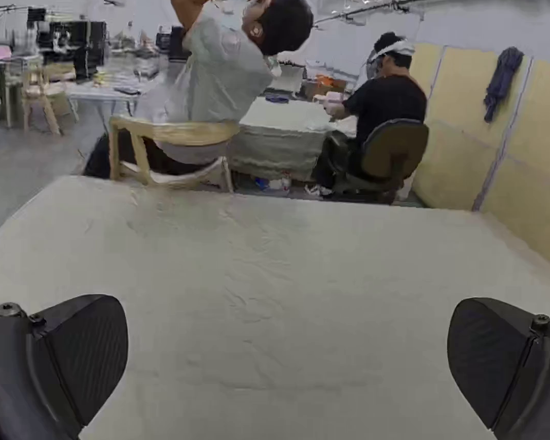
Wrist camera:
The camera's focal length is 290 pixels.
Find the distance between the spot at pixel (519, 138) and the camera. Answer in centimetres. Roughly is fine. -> 131 cm
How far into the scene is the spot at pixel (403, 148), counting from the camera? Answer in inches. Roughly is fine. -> 57 in
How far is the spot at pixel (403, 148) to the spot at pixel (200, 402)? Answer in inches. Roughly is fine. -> 58 in
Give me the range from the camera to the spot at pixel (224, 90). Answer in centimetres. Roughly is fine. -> 100 cm
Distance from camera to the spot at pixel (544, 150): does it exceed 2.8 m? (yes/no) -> no
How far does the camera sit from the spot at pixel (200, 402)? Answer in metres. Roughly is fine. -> 0.45 m
